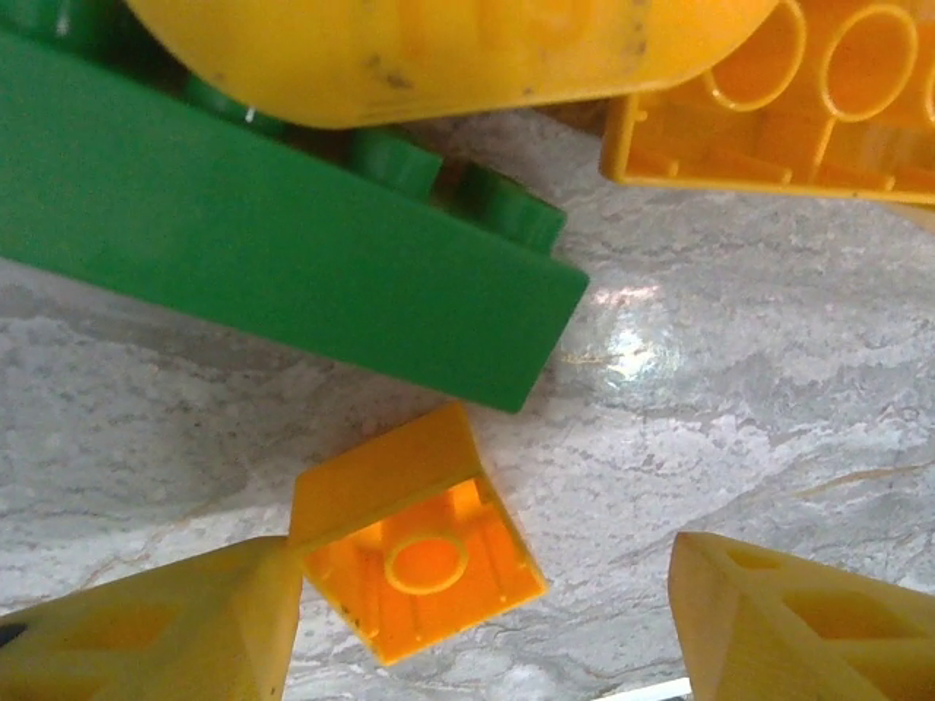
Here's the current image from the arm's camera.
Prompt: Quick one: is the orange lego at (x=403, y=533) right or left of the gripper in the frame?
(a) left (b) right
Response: (a) left

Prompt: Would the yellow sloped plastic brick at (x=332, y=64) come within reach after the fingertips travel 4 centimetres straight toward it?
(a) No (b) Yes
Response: (a) No

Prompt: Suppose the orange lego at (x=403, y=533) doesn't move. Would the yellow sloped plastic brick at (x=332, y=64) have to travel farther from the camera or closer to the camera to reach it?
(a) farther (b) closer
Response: (a) farther

